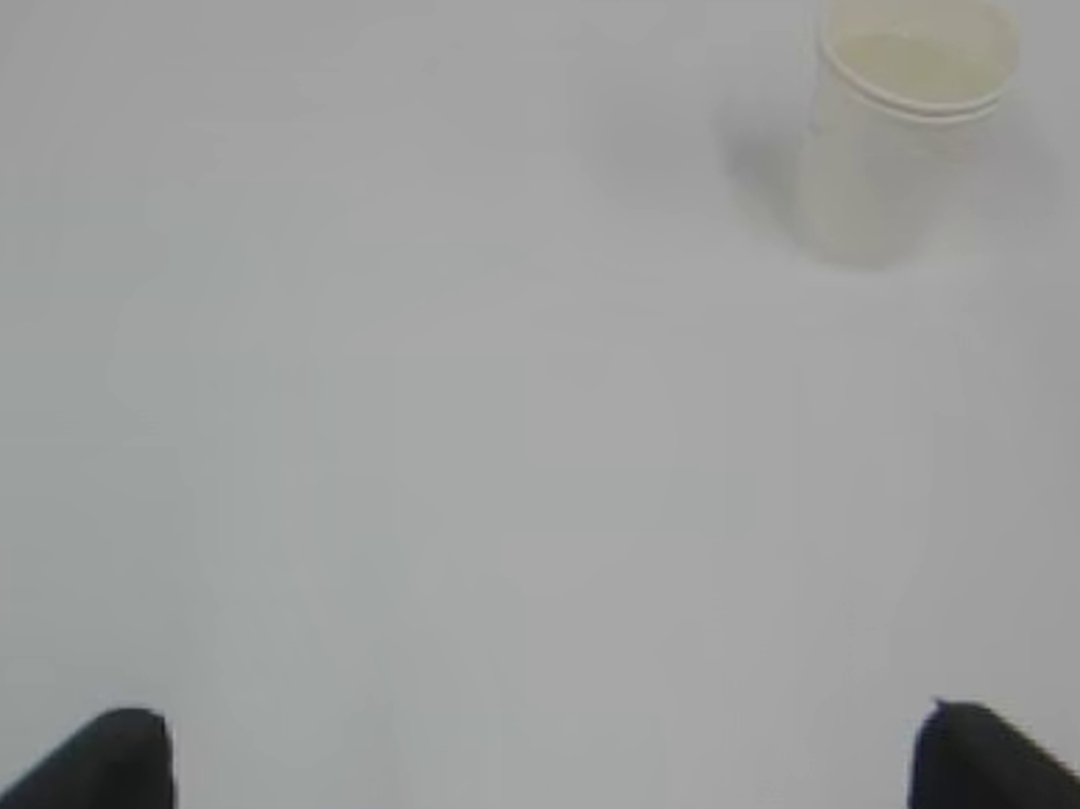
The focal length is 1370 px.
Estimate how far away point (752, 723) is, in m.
0.392
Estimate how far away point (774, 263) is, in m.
0.506
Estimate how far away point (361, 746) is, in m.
0.381
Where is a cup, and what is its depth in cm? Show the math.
Location: (916, 54)
Edge pixels: (818, 89), (967, 158)
Size in the image = √((967 - 818)² + (158 - 89)²) = 164 px
Physical size ≈ 5.5 cm
Distance from the camera = focal length × physical size / size in the image = 1370 × 5.5 / 164 = 45.9 cm
